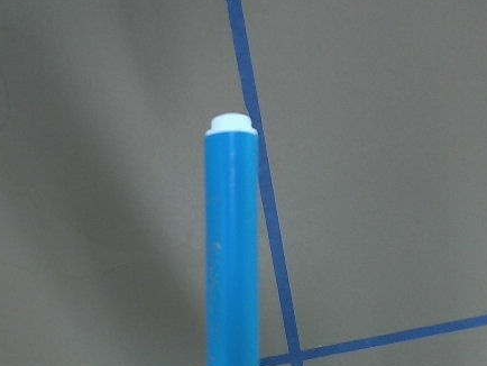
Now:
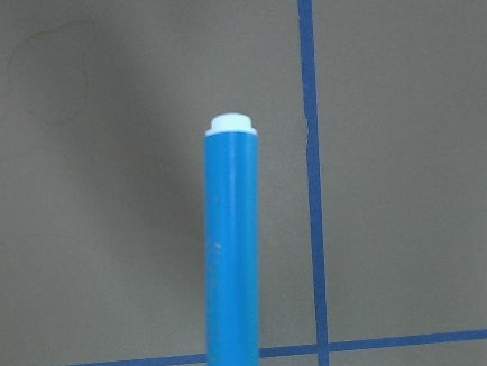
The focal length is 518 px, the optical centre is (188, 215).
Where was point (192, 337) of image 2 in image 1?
[154, 359]
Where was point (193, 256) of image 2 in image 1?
[145, 271]
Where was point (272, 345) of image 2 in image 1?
hidden
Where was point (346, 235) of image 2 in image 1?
[306, 232]
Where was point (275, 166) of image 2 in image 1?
hidden
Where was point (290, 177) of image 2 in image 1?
hidden
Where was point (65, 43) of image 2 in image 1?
out of view
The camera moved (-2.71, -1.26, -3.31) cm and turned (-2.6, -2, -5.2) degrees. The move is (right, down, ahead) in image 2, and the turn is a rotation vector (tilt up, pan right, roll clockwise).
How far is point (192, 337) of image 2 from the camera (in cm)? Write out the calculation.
In image 1: (154, 359)
Lens distortion: small
With the camera's turn undone = (154, 359) rotated by (2.6, 2, 5.2) degrees = (161, 331)
Disparity in x = 161 − 192 = -31 px
Pixels from centre = 161 − 188 = -27 px
Depth = (focal length × move right − pixels from centre × move ahead) ÷ disparity = (518 × (-2.71) − (-27) × (-3.31)) ÷ (-31) = (-1403.78 − 89.37) ÷ (-31) = -1493.15 ÷ (-31) = 48.2 cm
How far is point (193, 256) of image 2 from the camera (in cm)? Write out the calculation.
In image 1: (145, 271)
Lens distortion: small
With the camera's turn undone = (145, 271) rotated by (2.6, 2, 5.2) degrees = (159, 244)
Disparity in x = 159 − 193 = -34 px
Pixels from centre = 159 − 188 = -29 px
Depth = (focal length × move right − pixels from centre × move ahead) ÷ disparity = (518 × (-2.71) − (-29) × (-3.31)) ÷ (-34) = (-1403.78 − 95.99) ÷ (-34) = -1499.77 ÷ (-34) = 44.1 cm
